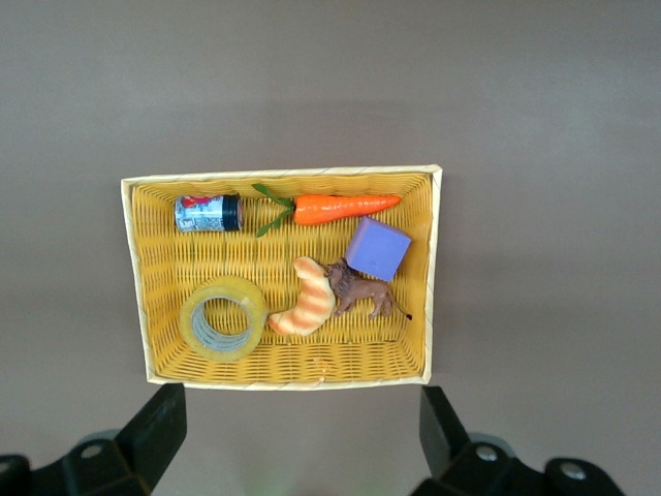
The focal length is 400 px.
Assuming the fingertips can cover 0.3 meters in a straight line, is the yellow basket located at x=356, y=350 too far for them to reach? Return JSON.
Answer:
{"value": true}
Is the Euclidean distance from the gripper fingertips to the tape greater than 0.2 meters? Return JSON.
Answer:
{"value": true}
